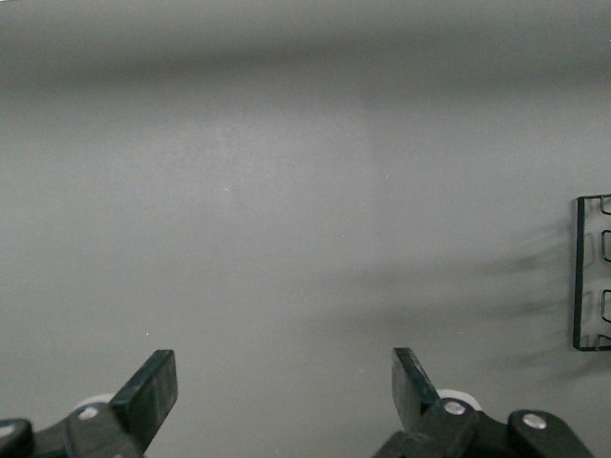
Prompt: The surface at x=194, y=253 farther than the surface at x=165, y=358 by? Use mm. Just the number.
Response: 405

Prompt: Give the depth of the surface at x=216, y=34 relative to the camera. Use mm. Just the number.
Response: 521

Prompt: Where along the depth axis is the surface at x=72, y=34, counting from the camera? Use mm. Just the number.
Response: 525

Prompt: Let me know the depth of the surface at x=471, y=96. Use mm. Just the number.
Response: 520

